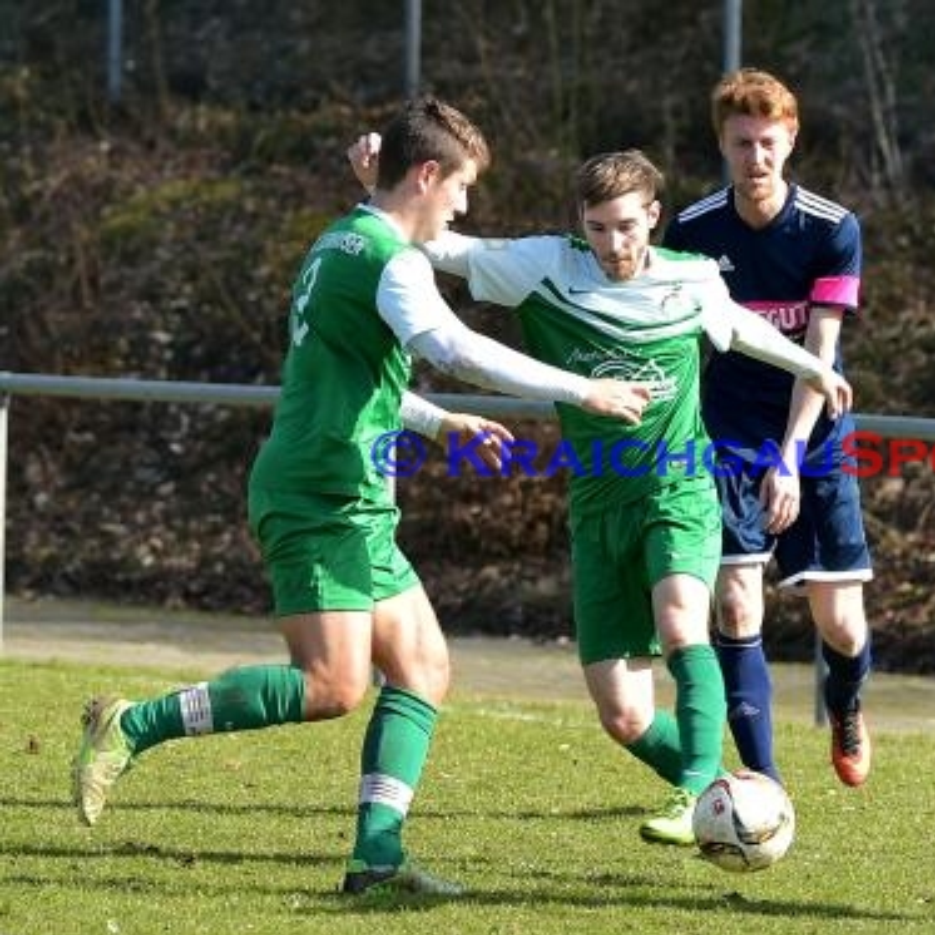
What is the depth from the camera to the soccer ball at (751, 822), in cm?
1441.4
